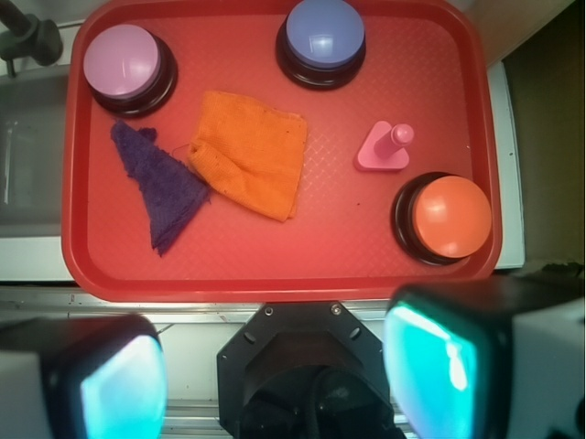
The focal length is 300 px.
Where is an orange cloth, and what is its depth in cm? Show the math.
Pixel: (249, 154)
Edges: (194, 138), (301, 170)
Size in pixels = √((301 − 194)² + (170 − 138)²) = 112 px
Actual size ≈ 10.1 cm
Depth = focal length × actual size / size in pixels = 300 × 10.1 / 112 = 27.1 cm
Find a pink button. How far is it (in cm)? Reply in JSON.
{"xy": [125, 62], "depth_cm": 26.1}
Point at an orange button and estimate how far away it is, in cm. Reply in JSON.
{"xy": [450, 217], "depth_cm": 25.3}
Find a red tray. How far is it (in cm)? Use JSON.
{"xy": [275, 261], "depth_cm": 28.7}
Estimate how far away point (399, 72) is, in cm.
29.9
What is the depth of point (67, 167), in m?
0.271
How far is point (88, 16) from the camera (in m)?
0.296
